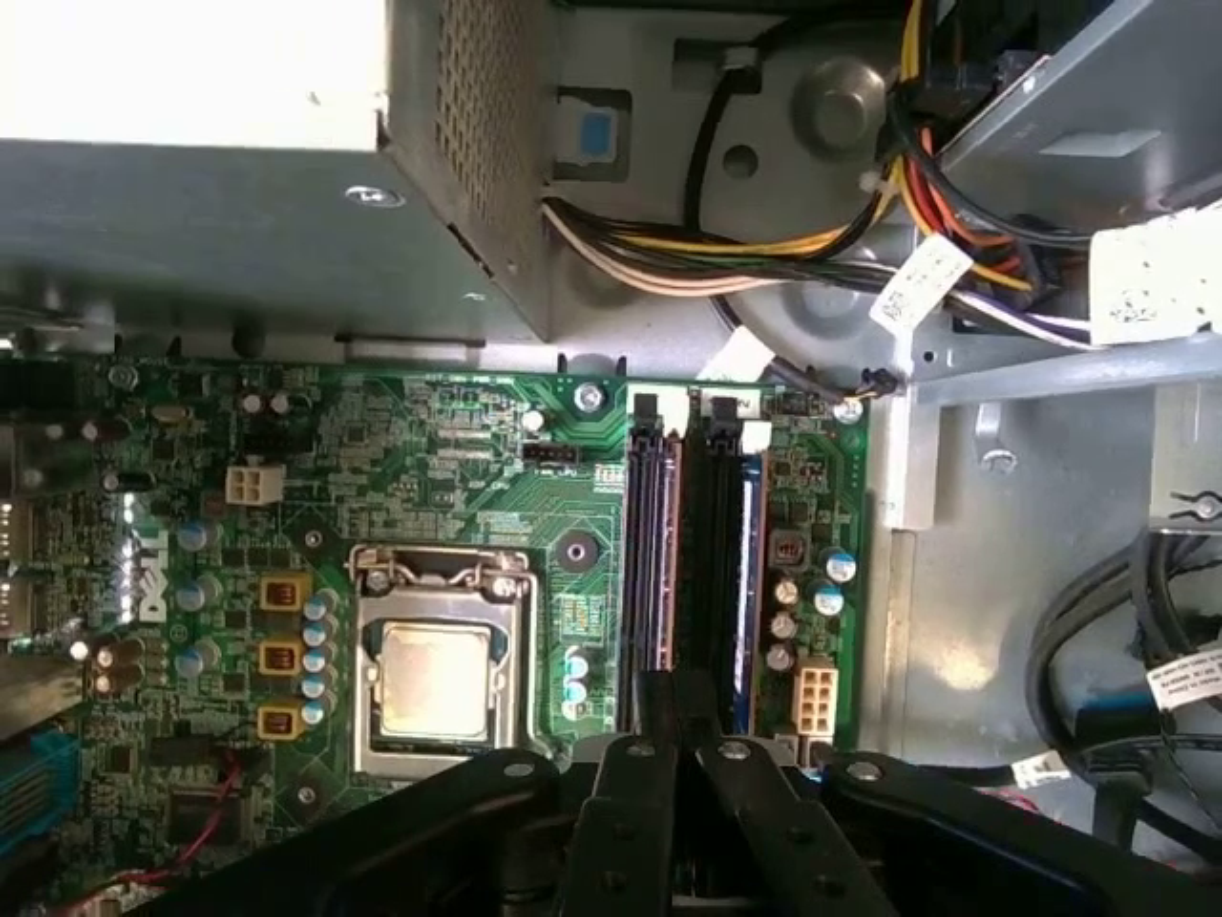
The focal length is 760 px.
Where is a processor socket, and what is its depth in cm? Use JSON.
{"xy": [443, 658], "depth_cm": 21.1}
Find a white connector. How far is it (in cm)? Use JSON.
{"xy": [252, 486], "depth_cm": 20.3}
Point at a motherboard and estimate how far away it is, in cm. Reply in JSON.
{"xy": [325, 583], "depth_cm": 21.4}
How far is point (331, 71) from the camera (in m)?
0.07
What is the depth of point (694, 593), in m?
0.20
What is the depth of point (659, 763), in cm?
11.3
